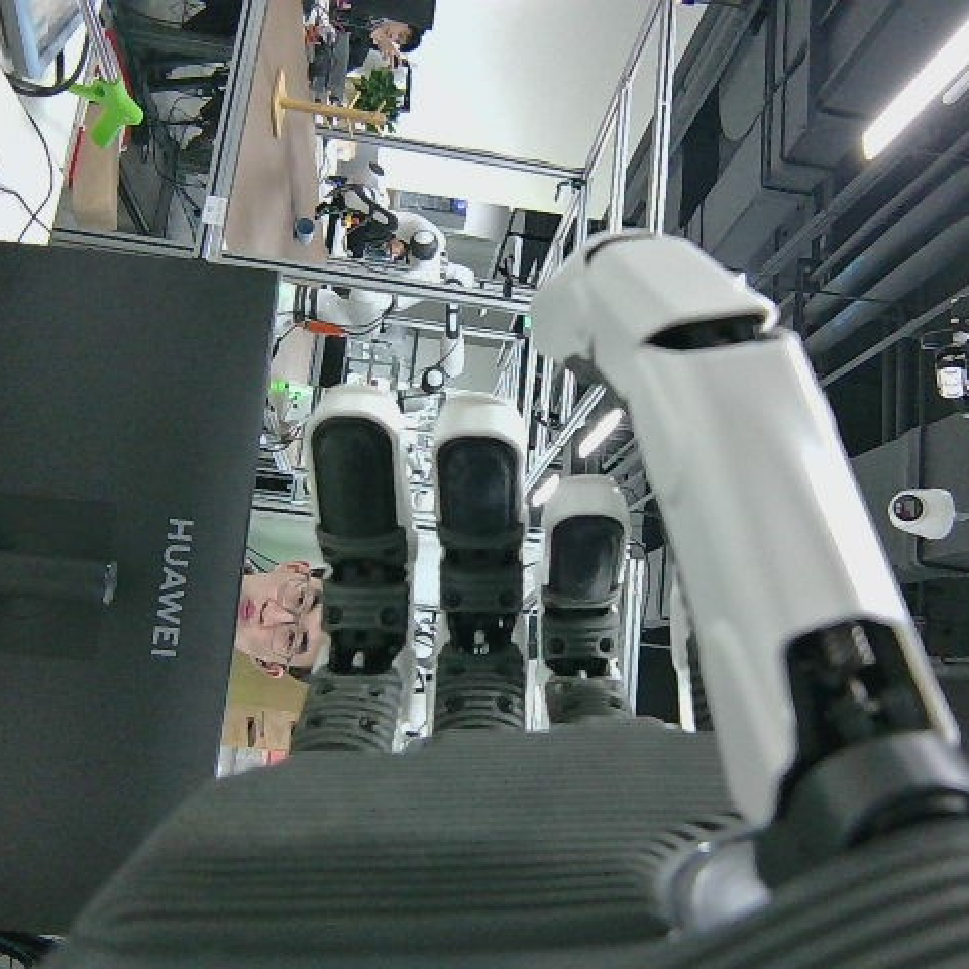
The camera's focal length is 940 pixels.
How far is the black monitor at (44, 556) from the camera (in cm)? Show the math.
True size ≈ 52.6 cm
Endpoints: (8, 927), (74, 248)
Size in the image = √((74 - 8)² + (927 - 248)²) = 682 px
Depth = focal length · true size / size in the image = 940 · 52.6 / 682 = 72.5 cm
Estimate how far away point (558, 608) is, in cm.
20.9
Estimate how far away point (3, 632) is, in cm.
71.4
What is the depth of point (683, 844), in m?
0.103
